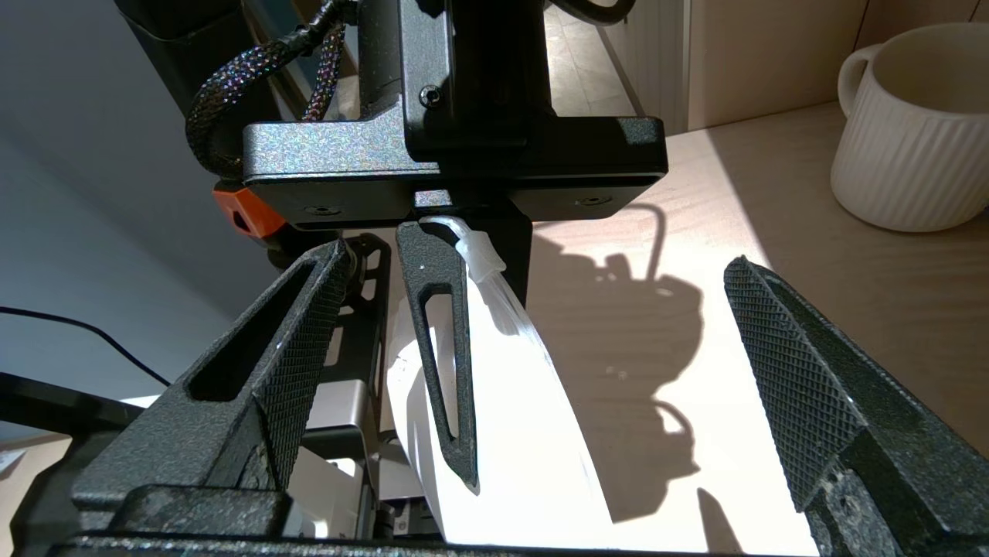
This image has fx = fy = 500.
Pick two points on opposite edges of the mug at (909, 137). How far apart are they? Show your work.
True span ≈ 12.5 cm
Endpoints: (909, 31), (909, 232)
Span in pixels = 232 - 31 = 201 px
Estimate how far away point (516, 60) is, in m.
0.141
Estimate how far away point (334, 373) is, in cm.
56.7
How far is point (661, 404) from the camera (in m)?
0.301
